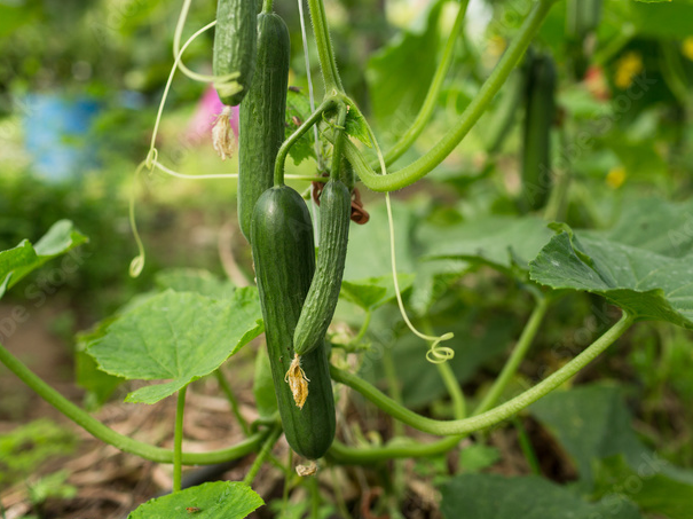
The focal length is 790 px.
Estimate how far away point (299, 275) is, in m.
0.403
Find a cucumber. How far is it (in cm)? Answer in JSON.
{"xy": [283, 314], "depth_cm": 40.6}
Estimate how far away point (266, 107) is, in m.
0.408
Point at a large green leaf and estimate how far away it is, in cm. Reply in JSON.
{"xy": [175, 338], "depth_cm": 51.7}
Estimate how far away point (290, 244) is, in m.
0.392
